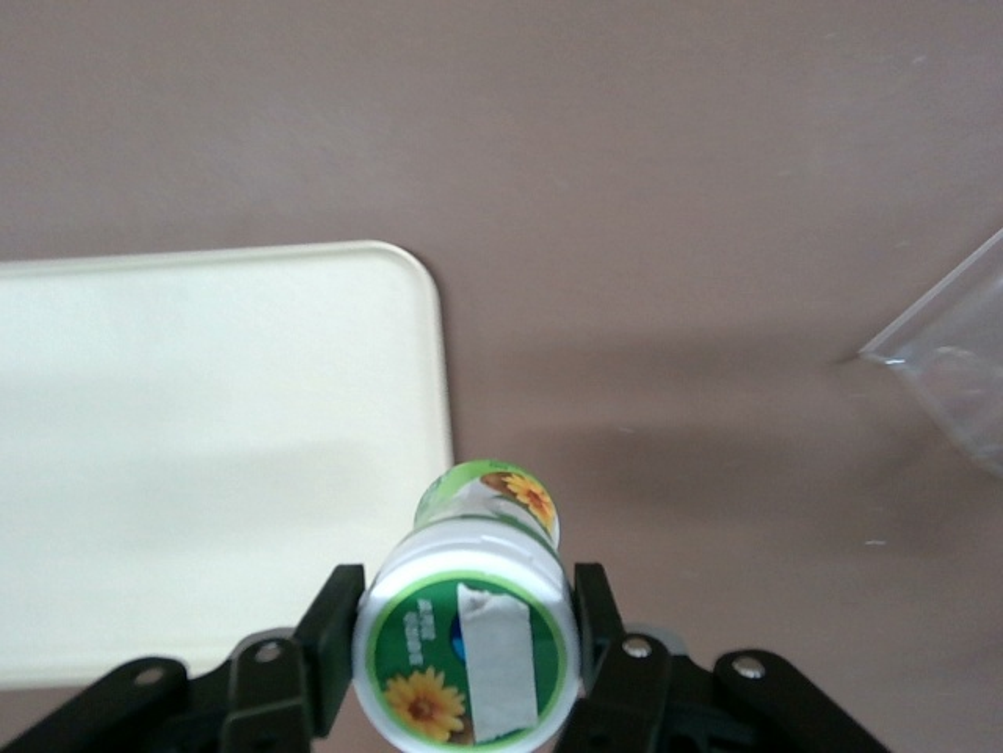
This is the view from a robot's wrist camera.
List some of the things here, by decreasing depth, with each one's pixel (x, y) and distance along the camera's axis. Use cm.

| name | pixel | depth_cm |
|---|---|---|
| white tray | [191, 444] | 36.9 |
| clear plastic container | [947, 345] | 35.1 |
| clear plastic container | [466, 632] | 13.7 |

